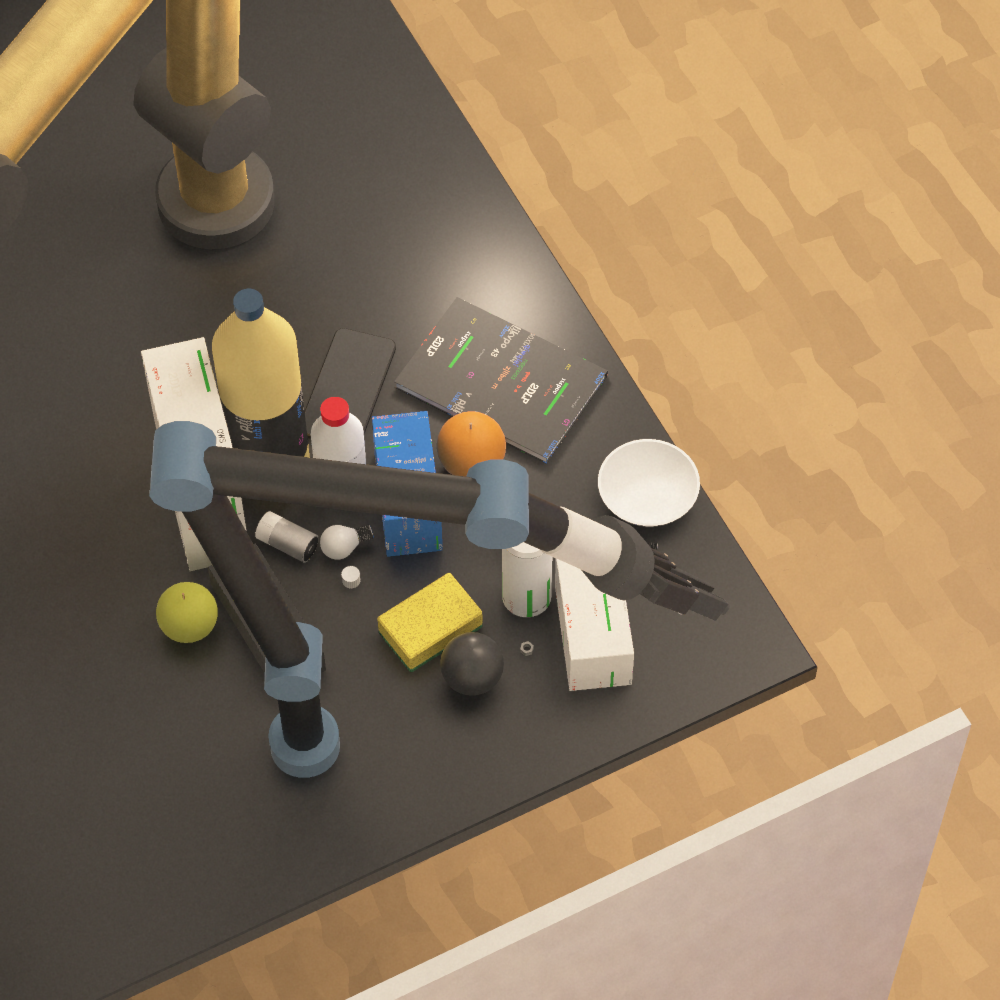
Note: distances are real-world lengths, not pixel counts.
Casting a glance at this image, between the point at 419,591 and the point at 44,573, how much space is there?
412 millimetres

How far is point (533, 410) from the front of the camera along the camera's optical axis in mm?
3167

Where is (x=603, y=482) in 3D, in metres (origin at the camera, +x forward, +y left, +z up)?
(3.107, -0.114, 0.019)

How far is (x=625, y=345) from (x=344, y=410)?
125.5cm

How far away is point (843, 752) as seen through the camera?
3.844 m

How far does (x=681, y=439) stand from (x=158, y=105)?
120.6 cm

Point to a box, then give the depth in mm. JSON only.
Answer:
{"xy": [592, 632], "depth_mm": 2954}

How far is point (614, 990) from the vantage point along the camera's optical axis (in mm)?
2816

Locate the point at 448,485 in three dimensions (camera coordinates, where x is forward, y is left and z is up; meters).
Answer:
(2.489, 0.045, 0.013)

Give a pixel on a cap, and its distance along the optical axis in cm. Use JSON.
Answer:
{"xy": [350, 577], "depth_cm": 305.4}

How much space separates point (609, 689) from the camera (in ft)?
9.836

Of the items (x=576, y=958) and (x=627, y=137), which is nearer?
(x=576, y=958)

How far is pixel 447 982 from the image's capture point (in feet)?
8.464

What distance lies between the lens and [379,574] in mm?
3072

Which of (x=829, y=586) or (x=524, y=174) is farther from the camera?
(x=524, y=174)

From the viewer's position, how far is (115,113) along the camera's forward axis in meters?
3.406

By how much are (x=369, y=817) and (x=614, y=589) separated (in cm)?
48.8

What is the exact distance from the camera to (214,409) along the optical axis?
2.936 metres

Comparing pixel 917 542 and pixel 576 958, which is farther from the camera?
pixel 917 542
